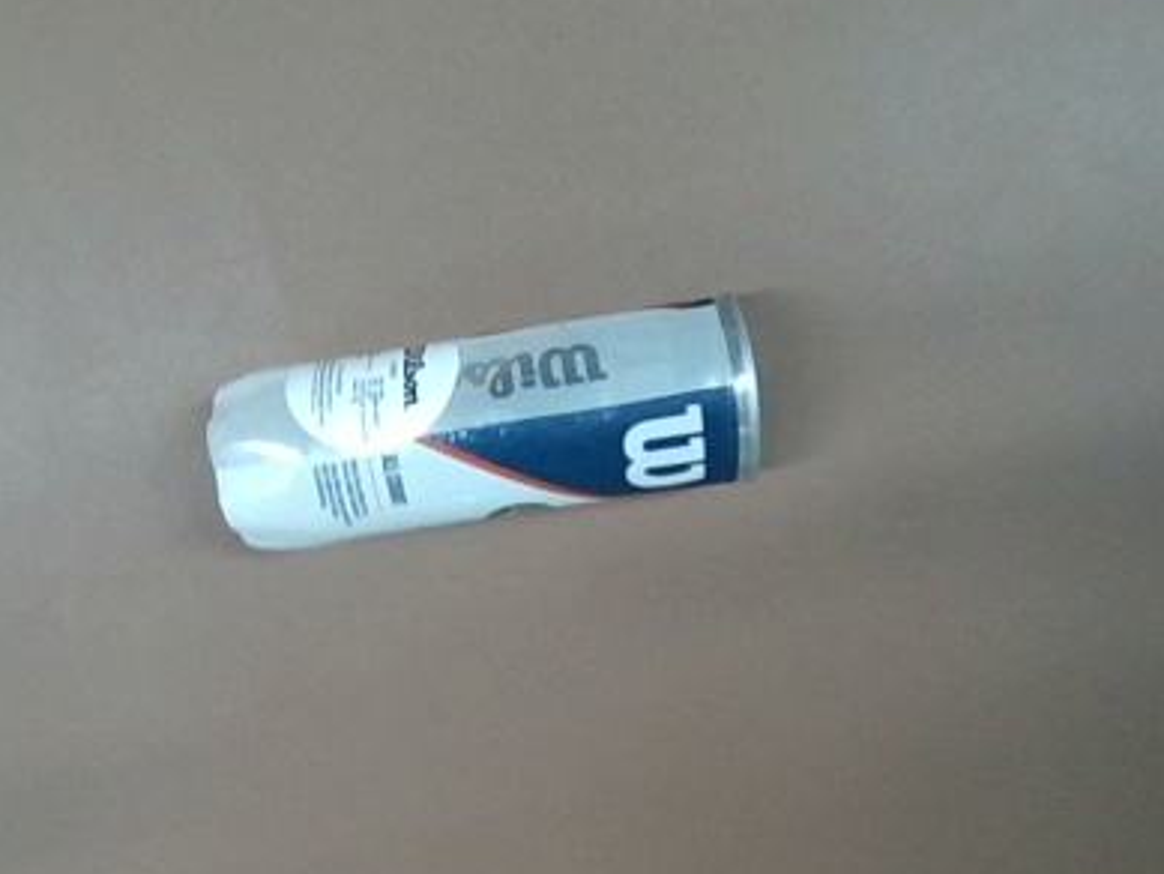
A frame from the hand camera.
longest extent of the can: 210 mm
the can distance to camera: 437 mm
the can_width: 67 mm
